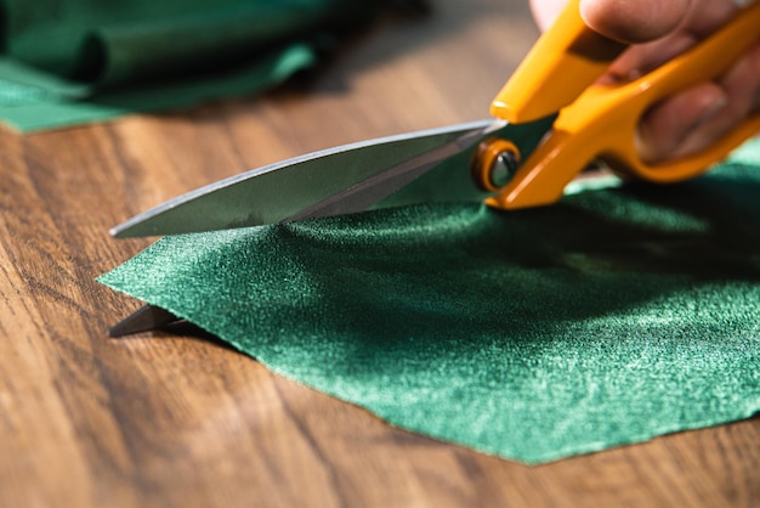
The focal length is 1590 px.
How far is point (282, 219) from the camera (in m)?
0.372
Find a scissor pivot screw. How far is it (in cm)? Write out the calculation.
Location: (494, 163)
Opposite edges: (482, 188), (506, 141)
Size in pixels = sqrt((506 - 482)^2 + (188 - 141)^2) = 53 px
True size: about 1.3 cm
Distance = focal length * true size / size in pixels = 1590 * 1.3 / 53 = 39.0 cm
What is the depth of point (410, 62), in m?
0.534
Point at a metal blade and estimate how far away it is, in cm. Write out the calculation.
Location: (307, 185)
Opposite edges: (114, 236), (500, 127)
Size in pixels = sqrt((500 - 114)^2 + (236 - 127)^2) = 401 px
True size: about 9.4 cm
Distance = focal length * true size / size in pixels = 1590 * 9.4 / 401 = 37.3 cm
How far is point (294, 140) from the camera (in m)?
0.467
